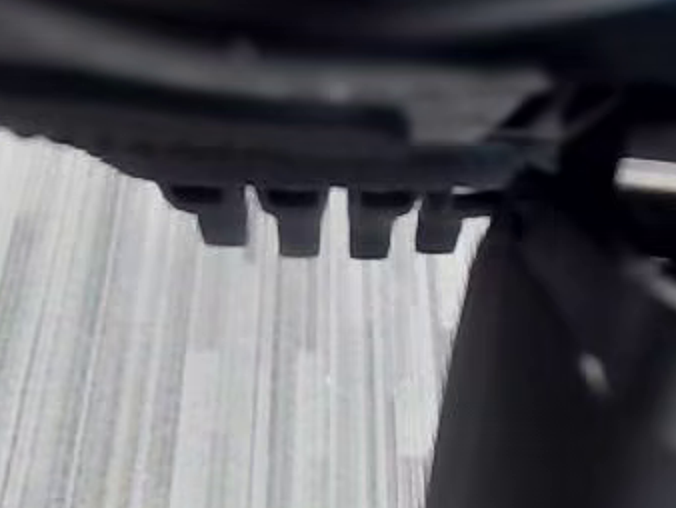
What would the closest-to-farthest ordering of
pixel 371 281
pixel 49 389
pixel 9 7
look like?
pixel 9 7 < pixel 49 389 < pixel 371 281

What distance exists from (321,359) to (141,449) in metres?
0.195

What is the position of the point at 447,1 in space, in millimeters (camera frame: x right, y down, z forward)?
(9, -20, 48)

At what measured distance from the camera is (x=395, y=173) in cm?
6.8

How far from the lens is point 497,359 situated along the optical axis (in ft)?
0.212

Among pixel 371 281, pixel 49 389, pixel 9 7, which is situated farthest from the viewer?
pixel 371 281

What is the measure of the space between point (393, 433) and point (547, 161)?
1.922 feet

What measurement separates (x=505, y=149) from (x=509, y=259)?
0.012m

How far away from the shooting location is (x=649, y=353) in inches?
1.77

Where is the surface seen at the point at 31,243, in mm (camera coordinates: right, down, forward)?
(-316, -10, 624)

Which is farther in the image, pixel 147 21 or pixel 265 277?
pixel 265 277

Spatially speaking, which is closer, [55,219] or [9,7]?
[9,7]

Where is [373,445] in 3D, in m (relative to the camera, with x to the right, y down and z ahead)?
(0.036, 0.197, 0.604)

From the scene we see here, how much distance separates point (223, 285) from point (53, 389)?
189 millimetres

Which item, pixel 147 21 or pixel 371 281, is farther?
pixel 371 281

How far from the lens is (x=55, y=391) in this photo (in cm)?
57.2

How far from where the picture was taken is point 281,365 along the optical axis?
0.621 meters

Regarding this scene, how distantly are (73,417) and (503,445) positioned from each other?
23.11 inches

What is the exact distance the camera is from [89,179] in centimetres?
66.5

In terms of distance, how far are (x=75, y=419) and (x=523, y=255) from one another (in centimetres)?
59.0

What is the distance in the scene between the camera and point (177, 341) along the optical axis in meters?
0.611

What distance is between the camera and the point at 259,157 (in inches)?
2.55

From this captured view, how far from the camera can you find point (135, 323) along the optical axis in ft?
2.003
